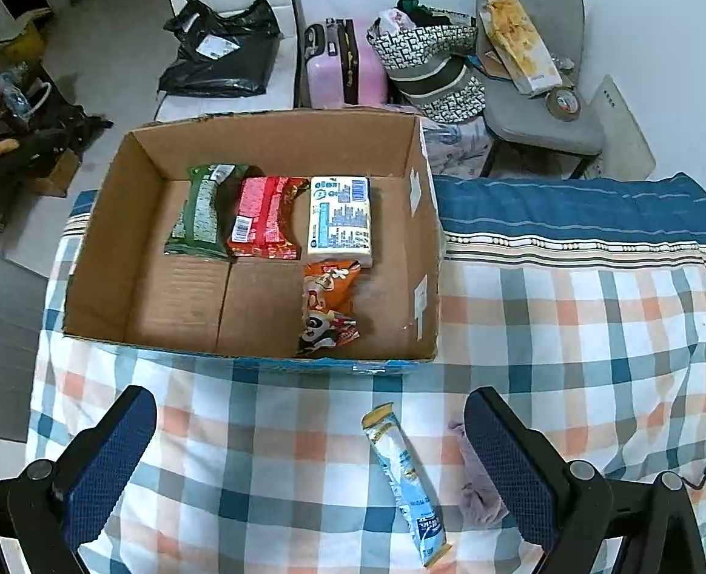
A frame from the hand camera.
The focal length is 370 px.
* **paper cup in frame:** no
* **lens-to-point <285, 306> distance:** 15.2 in
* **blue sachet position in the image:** <407, 483>
